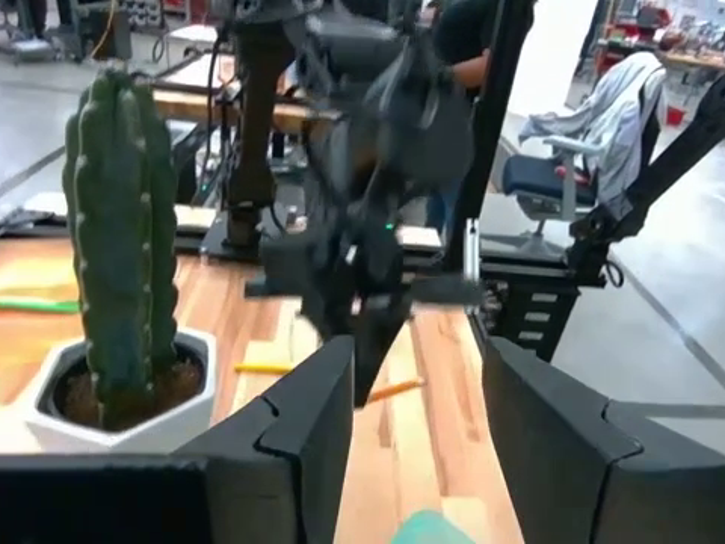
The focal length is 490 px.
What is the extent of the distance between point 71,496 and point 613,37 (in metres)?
6.057

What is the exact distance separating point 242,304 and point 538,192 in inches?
74.63

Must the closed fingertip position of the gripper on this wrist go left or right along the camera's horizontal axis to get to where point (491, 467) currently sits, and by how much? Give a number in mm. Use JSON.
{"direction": "right", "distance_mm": 124}

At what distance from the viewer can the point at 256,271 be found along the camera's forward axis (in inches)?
31.42

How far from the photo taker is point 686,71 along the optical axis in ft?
16.698

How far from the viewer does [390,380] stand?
24.26 inches

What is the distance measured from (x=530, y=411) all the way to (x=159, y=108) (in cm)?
184.2

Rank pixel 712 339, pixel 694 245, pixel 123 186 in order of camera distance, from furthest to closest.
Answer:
1. pixel 694 245
2. pixel 712 339
3. pixel 123 186

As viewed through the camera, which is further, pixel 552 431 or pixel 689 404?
pixel 689 404

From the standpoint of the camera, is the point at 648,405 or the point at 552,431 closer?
the point at 552,431

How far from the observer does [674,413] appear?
187.9 cm

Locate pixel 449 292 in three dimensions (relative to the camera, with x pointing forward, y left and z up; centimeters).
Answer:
(33.9, -6.1, -1.4)

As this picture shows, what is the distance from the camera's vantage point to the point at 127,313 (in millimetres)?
336

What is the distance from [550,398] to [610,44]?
19.672 ft

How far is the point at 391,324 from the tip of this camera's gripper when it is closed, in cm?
23.9

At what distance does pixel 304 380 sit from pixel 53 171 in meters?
3.619

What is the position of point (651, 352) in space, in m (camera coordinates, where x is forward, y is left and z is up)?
(2.211, -1.350, -0.377)

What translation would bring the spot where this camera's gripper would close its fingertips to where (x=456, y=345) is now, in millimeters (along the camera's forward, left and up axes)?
(581, -120, -84)

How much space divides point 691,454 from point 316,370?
0.185ft

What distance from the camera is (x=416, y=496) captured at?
479 mm

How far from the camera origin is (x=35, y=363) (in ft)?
1.884

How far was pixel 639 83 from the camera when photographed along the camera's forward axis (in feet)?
6.655

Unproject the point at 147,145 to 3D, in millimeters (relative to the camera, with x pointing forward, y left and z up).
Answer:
(301, 130, 76)

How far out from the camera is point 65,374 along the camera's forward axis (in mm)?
396

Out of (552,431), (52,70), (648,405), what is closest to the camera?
(552,431)

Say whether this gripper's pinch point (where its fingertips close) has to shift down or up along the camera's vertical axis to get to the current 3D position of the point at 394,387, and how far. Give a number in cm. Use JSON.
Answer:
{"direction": "down", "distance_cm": 12.3}

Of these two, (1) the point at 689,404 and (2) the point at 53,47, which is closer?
(1) the point at 689,404
